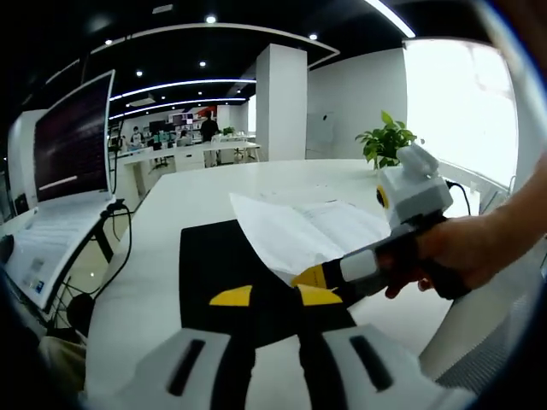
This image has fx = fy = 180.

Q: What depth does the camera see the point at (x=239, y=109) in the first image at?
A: 20.5 feet.
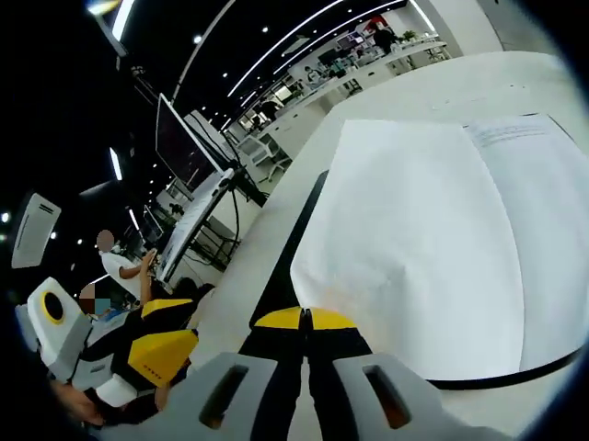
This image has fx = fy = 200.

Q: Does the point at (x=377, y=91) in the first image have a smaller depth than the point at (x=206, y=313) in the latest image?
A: No.
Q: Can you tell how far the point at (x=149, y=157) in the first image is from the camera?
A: 6.4 feet.
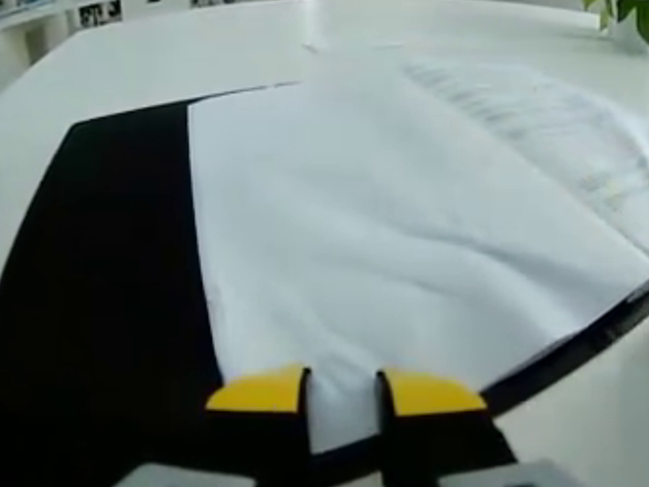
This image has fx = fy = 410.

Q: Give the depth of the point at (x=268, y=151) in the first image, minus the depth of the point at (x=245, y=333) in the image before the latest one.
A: 8.8 feet.
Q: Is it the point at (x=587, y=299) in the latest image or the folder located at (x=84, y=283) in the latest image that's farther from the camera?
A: The folder located at (x=84, y=283) in the latest image.
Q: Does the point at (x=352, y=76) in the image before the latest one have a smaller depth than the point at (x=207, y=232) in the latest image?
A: No.
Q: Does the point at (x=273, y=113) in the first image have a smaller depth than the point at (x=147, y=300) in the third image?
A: No.
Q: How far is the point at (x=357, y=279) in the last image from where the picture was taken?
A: 0.5 feet.
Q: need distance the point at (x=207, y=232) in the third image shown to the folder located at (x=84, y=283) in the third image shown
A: 0.2 feet.
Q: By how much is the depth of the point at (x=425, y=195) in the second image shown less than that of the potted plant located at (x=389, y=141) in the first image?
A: 2.0 feet.
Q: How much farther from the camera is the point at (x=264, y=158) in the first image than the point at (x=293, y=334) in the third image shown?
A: 9.6 feet.
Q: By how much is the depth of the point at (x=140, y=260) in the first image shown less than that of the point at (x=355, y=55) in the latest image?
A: 0.5 feet.
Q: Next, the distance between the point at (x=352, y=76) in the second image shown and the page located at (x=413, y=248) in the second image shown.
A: 8.4 feet.
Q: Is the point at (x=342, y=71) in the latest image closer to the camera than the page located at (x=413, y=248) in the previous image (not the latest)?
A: No.
